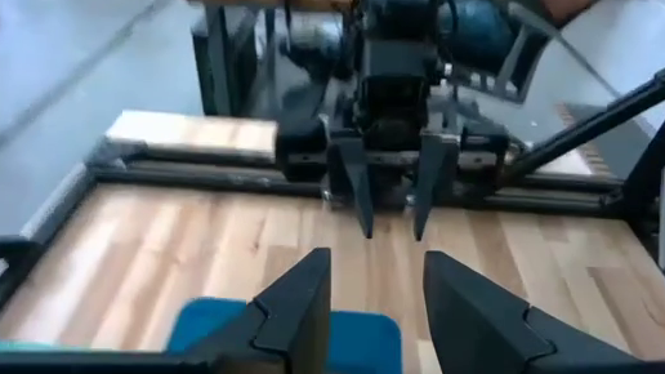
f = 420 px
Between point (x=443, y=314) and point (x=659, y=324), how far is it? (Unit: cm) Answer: I'd say 56.0 centimetres.
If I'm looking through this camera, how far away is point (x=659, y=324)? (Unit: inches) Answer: Its depth is about 19.0 inches.
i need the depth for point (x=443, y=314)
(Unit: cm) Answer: Estimated at 8.8 centimetres.
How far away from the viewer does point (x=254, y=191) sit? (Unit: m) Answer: The depth is 0.559 metres.
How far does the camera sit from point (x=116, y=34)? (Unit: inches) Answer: Roughly 110.8 inches from the viewpoint.
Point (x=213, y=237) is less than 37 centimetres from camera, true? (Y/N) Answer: N
